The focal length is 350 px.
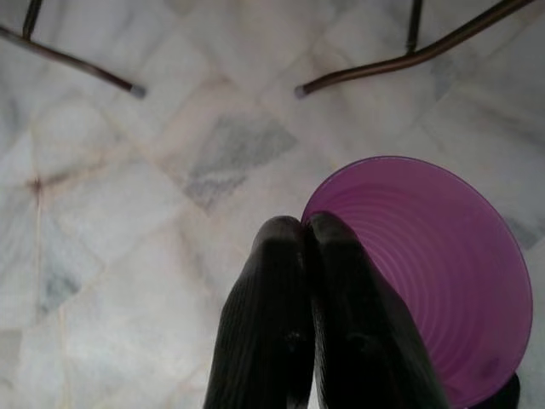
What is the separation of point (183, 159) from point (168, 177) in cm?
5.3

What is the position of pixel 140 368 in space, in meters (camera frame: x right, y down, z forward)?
(-0.277, 0.336, 0.711)

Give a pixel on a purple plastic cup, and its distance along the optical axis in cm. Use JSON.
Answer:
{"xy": [425, 264], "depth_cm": 13.8}

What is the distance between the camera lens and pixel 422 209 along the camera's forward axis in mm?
135

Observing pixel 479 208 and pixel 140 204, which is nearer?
pixel 479 208

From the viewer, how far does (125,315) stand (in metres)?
0.74

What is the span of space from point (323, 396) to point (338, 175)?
0.08 m

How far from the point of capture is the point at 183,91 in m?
0.83

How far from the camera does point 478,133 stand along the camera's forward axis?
31.77 inches

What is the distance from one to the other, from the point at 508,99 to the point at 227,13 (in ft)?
2.33

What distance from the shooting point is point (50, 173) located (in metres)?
0.83

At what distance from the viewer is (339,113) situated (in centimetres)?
78.3

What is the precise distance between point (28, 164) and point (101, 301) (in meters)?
0.39

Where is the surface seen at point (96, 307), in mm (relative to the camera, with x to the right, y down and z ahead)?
(-386, 221, 749)

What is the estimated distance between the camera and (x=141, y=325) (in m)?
0.73

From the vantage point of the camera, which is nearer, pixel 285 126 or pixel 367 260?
pixel 367 260

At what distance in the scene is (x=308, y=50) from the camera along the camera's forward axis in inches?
32.65

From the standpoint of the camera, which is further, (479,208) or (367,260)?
(479,208)
